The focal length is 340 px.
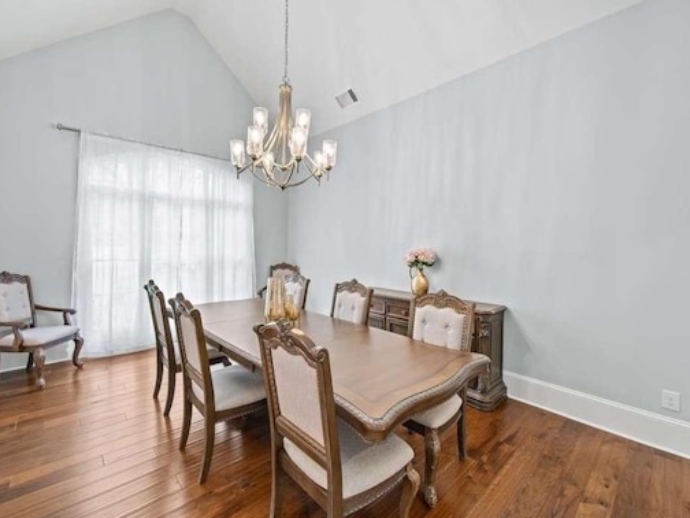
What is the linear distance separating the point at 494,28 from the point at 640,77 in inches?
47.1

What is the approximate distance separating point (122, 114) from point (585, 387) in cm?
551

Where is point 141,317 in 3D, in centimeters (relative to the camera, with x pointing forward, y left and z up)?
(417, 259, -73)

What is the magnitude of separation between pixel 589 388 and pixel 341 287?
2130 mm

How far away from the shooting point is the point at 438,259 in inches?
148

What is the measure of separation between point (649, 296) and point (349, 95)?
12.0 ft

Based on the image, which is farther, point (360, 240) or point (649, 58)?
point (360, 240)

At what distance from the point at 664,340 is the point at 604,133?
5.16ft

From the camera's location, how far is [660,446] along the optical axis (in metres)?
2.55

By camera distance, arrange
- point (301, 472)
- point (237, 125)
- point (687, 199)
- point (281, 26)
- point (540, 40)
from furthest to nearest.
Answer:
point (237, 125), point (281, 26), point (540, 40), point (687, 199), point (301, 472)

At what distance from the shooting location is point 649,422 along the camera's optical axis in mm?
2598

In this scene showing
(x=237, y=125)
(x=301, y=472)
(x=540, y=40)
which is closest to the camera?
(x=301, y=472)

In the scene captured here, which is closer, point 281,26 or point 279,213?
point 281,26

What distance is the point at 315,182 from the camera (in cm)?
525

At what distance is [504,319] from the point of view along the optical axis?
10.8ft

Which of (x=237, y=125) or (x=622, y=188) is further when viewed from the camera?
(x=237, y=125)

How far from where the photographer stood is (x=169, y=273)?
4.40m

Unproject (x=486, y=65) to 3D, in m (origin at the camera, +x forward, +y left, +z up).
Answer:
(3.34, -1.35, 1.88)

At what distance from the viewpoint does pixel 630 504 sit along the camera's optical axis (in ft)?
6.46

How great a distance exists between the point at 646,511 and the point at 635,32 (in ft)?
10.2

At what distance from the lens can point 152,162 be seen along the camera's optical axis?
4161 mm

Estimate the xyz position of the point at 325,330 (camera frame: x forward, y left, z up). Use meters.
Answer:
(2.47, 0.16, -0.51)

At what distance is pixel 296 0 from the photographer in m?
3.64
